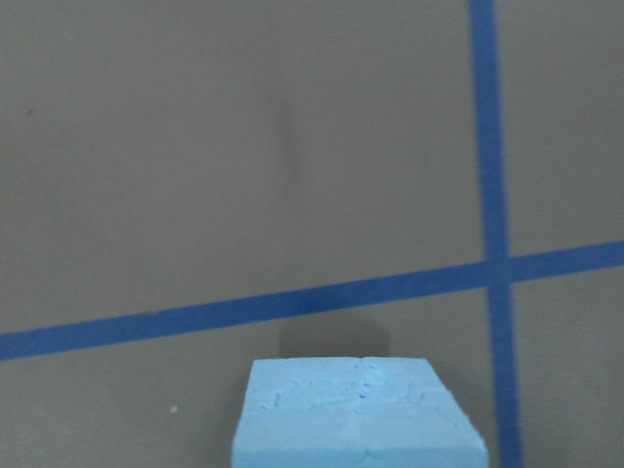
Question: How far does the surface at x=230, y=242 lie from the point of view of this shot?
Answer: 16.9 centimeters

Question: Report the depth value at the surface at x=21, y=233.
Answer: 16.4 centimeters

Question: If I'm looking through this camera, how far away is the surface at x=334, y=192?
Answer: 17.0 centimeters

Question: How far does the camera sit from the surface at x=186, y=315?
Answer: 17.1 centimeters

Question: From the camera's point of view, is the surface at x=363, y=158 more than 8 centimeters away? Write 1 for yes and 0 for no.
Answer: 1

